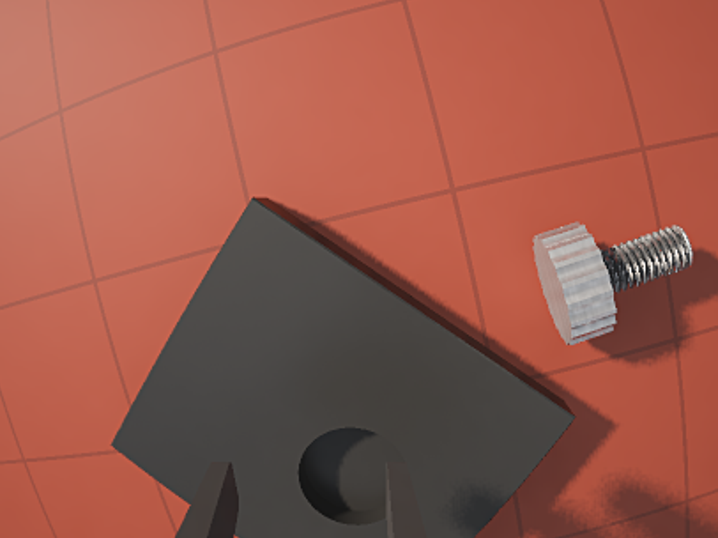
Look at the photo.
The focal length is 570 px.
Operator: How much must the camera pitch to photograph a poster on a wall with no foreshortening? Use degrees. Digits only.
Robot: 81
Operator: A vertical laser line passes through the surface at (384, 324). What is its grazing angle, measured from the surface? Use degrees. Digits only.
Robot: 90
